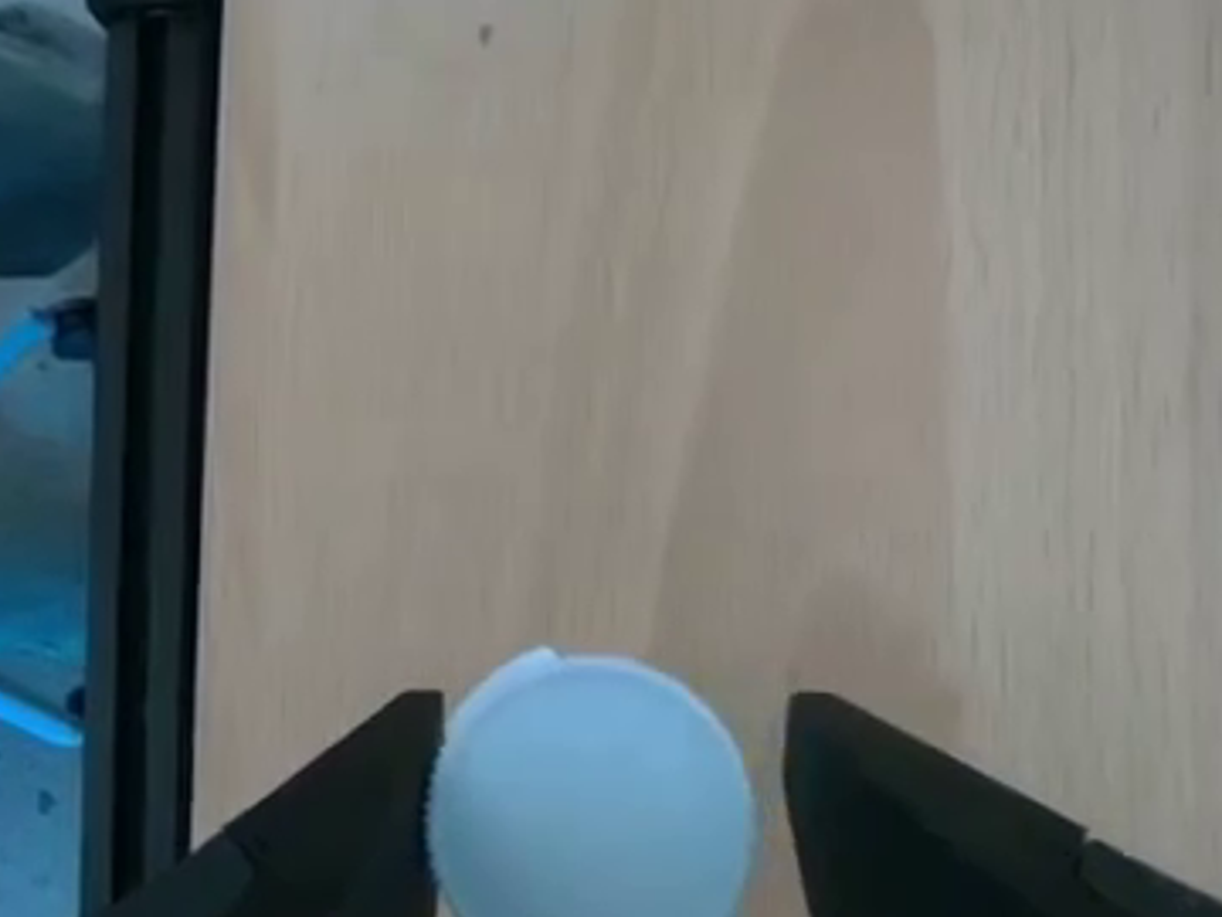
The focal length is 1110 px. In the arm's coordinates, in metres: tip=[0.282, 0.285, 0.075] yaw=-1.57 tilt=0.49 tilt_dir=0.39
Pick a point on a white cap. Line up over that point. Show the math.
White cap: pixel (588, 793)
Spot straight below the gripper: (624, 724)
Gap right in the picture ≈ 0.000 m
Gap up in the picture ≈ -0.004 m
Picture right, in the arm's axes = (cos(yaw), sin(yaw)) = (cos(-1.57), sin(-1.57)) = (0.001, -1.000)
Picture up, in the arm's axes = (-sin(yaw), cos(yaw)) = (1.000, 0.001)
Move = gap right · picture right + gap up · picture up = 0.000 · (0.001, -1.000) + (-0.004) · (1.000, 0.001) = (-0.004, 0.000) m
New position = tip + move = (0.282, 0.285) + (-0.004, 0.000) = (0.278, 0.285) m
Length of the move = √((-0.004)² + 0.000²) = 0.004 m
Lined up before moving (within 0.02 m)? 0.004 < 0.02, so yes
